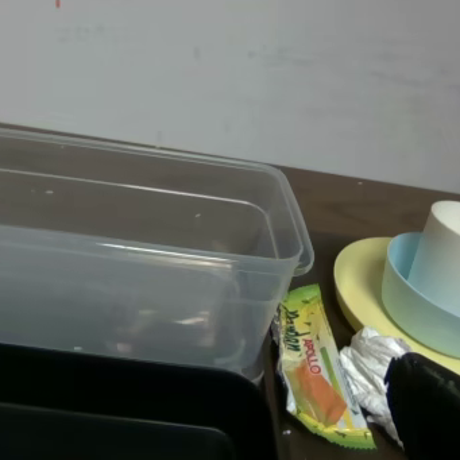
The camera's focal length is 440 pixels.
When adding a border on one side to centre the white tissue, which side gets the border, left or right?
right
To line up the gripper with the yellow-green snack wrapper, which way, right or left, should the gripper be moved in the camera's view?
right
